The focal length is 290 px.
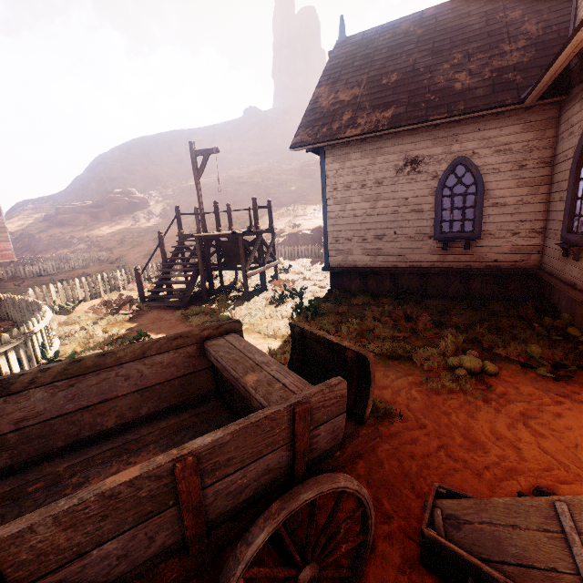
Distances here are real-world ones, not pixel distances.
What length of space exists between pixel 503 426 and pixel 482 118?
25.2ft

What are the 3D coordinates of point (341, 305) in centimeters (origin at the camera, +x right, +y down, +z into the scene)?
(149, 42, 877)

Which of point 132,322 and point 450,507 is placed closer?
point 450,507

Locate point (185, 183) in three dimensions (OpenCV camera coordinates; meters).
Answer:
(-21.35, -21.72, 58.66)

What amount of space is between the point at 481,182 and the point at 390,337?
5139mm

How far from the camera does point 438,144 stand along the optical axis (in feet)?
26.5

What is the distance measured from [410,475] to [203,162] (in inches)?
412

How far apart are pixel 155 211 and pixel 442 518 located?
177ft

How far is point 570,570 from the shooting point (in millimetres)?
1892

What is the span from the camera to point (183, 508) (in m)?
1.30

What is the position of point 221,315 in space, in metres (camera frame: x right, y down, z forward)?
(-1.95, 0.68, 8.16)

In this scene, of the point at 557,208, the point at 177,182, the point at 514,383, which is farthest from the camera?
the point at 177,182

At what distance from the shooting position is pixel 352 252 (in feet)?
32.3

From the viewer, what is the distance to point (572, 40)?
4246 mm

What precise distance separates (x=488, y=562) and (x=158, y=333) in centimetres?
750

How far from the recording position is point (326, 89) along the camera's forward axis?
35.1 ft

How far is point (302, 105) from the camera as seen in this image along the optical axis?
73.5 m

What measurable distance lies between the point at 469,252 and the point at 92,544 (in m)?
9.53

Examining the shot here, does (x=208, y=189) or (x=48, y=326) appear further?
(x=208, y=189)

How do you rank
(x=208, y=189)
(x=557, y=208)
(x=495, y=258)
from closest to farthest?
(x=557, y=208), (x=495, y=258), (x=208, y=189)

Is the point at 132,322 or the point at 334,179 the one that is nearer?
the point at 132,322

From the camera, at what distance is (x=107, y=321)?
341 inches

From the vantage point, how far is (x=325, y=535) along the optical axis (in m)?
1.76
